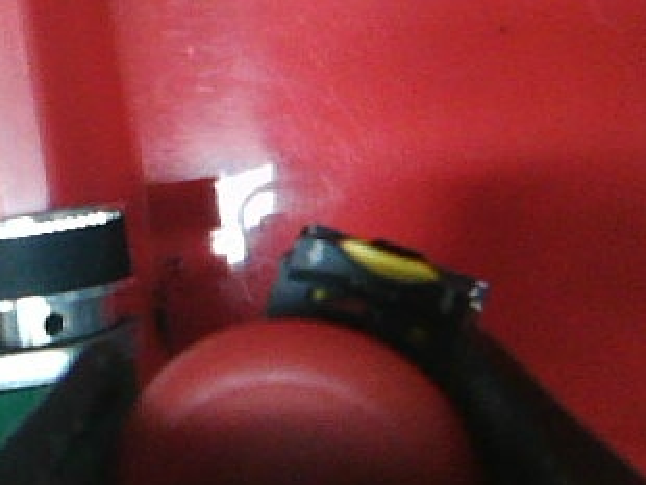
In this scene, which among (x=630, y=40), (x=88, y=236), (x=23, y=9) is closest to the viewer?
(x=88, y=236)

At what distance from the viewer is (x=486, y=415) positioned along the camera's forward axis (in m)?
0.098

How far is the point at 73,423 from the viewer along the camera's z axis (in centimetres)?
9.5

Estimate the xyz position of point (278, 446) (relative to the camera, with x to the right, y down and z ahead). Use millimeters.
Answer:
(-4, 19, 97)

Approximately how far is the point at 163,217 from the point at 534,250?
0.081 m

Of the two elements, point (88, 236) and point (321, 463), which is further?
point (88, 236)

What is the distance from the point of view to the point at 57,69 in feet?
0.662

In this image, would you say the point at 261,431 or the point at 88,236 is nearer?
the point at 261,431

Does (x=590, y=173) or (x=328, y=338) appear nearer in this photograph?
(x=328, y=338)

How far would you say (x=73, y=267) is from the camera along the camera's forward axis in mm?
160

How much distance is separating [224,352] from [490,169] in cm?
13.4

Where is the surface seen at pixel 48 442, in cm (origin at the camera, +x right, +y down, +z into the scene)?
(-2.4, 1.7, 9.1)

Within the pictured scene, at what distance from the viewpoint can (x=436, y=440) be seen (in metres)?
0.097

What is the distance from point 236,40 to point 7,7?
51 mm

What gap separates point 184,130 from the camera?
0.737 ft

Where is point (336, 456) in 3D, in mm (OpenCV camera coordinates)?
(1, 19, 96)

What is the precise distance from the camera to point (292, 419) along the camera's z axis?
0.317 ft

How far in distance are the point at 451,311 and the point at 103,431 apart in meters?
0.041

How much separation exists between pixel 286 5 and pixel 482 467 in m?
0.145

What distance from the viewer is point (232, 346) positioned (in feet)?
0.335

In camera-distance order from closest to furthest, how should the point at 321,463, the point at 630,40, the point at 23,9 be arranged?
1. the point at 321,463
2. the point at 23,9
3. the point at 630,40

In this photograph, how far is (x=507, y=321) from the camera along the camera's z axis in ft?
0.741

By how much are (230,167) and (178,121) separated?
15 millimetres
